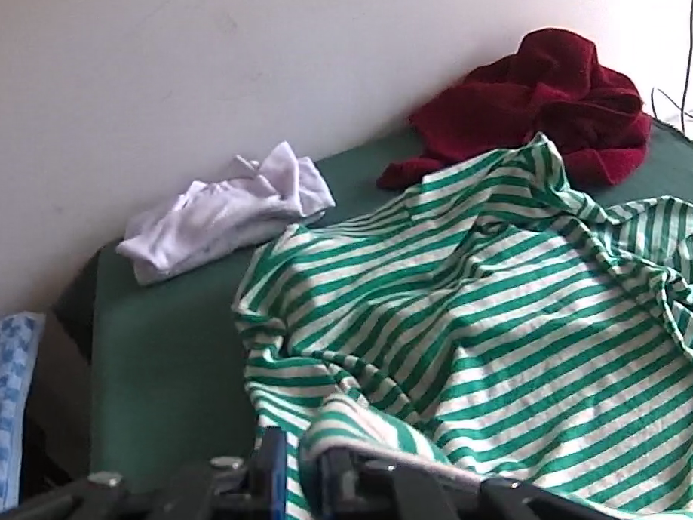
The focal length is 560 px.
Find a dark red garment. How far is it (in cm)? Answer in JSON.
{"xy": [552, 88], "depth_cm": 62.3}
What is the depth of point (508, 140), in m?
0.633
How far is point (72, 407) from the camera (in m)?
0.889
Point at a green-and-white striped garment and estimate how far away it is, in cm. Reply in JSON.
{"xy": [489, 323], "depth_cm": 43.0}
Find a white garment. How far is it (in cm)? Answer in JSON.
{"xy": [280, 190], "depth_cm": 65.0}
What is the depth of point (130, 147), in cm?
68.8
